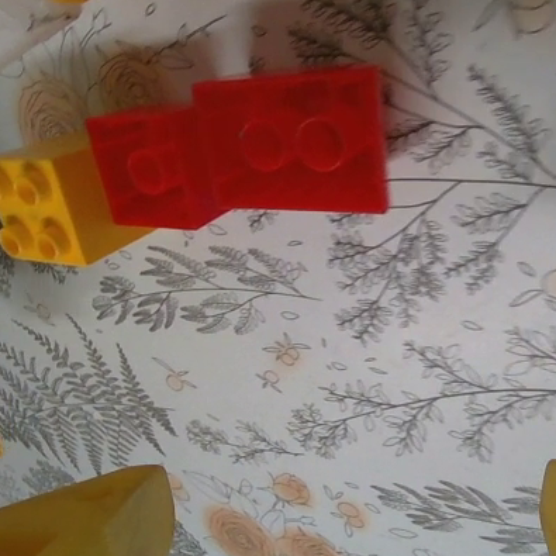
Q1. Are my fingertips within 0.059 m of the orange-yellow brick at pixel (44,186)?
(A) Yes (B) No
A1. B

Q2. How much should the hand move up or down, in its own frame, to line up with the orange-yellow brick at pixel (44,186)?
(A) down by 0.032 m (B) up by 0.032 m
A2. B

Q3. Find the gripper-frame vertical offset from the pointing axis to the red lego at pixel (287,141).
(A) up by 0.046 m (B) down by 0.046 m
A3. A

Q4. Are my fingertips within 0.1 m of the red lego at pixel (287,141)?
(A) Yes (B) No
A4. A

